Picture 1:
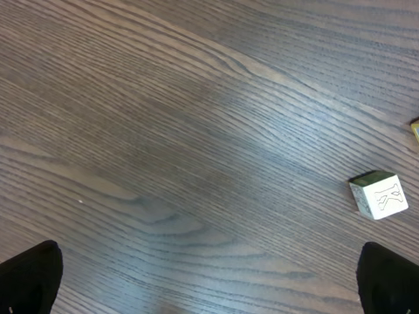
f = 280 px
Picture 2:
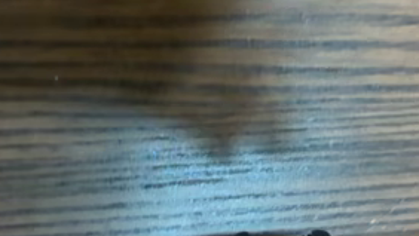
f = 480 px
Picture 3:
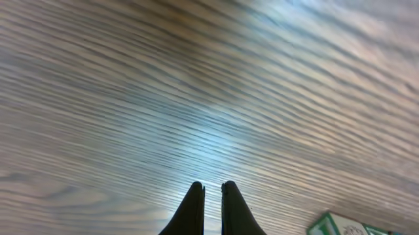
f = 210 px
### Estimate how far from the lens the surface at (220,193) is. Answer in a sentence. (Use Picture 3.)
The estimated depth of the surface at (220,193) from the camera is 15.5 cm.

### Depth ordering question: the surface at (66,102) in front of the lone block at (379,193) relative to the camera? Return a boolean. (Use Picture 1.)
false

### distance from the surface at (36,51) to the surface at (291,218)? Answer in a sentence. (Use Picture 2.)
From the surface at (36,51) to the surface at (291,218) it is 7.0 cm.

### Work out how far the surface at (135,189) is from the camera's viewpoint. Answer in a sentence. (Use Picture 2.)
The surface at (135,189) lies at roughly 11.4 cm from the camera.

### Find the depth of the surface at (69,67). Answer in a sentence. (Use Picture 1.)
The photo places the surface at (69,67) at a depth of 26.9 cm.

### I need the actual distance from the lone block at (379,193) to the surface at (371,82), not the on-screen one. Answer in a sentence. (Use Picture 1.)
The estimated distance from the surface at (371,82) to the lone block at (379,193) is 10.1 cm.

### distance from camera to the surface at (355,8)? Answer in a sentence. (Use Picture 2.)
Relative to the camera, the surface at (355,8) sits at a depth of 9.5 cm.

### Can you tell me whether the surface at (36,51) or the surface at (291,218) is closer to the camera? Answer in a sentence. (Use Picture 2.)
Between the surface at (36,51) and the surface at (291,218), the lens is nearest to the surface at (36,51).

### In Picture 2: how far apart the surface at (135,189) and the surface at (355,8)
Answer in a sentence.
The distance from the surface at (135,189) to the surface at (355,8) is 6.3 cm.

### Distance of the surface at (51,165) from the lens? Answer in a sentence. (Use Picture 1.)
Looking through the camera, the surface at (51,165) is about 27.7 cm away.

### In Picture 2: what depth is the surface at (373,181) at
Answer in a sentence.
Along the camera's viewing axis, the surface at (373,181) is 11.6 cm out.

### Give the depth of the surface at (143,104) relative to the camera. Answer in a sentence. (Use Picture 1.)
Relative to the camera, the surface at (143,104) sits at a depth of 26.8 cm.

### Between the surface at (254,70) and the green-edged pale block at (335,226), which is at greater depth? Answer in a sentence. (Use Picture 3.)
Of the surface at (254,70) and the green-edged pale block at (335,226), the more remote from the camera is the green-edged pale block at (335,226).

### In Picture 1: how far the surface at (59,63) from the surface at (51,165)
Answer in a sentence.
The real-world distance between the surface at (59,63) and the surface at (51,165) is approximately 9.9 cm.

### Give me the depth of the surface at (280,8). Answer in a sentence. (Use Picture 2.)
The estimated depth of the surface at (280,8) from the camera is 9.5 cm.

